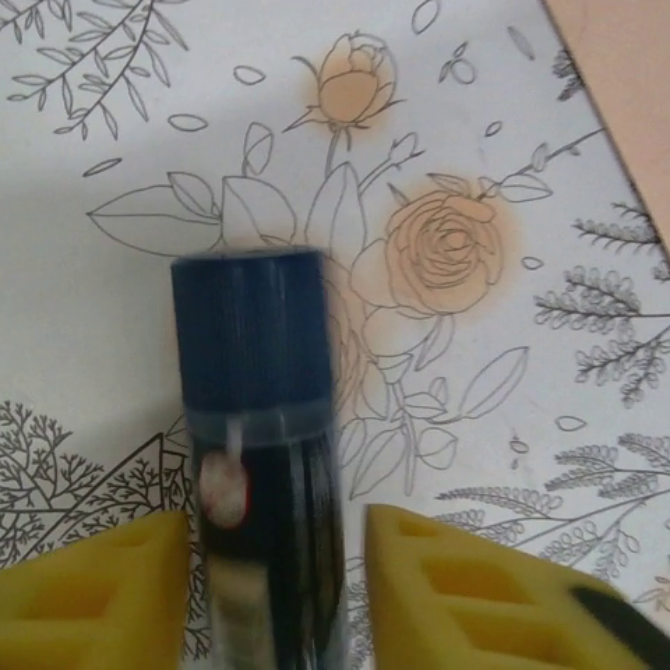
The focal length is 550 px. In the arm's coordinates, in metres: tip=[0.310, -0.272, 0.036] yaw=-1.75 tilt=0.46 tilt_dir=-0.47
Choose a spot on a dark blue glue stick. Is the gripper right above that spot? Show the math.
Dark blue glue stick: pixel (251, 314)
Where the gripper would land: (272, 534)
Gap right in the picture ≈ -0.006 m
Gap up in the picture ≈ 0.038 m
Picture right, in the arm's axes = (cos(yaw), sin(yaw)) = (cos(-1.75), sin(-1.75)) = (-0.178, -0.984)
Picture up, in the arm's axes = (-sin(yaw), cos(yaw)) = (0.984, -0.178)
Move = gap right · picture right + gap up · picture up = -0.006 · (-0.178, -0.984) + 0.038 · (0.984, -0.178) = (0.038, -0.001) m
New position = tip + move = (0.310, -0.272) + (0.038, -0.001) = (0.348, -0.273) m
Length of the move = √(0.038² + (-0.001)²) = 0.038 m
Lined up (within 0.02 m)? 0.038 ≥ 0.02, so no
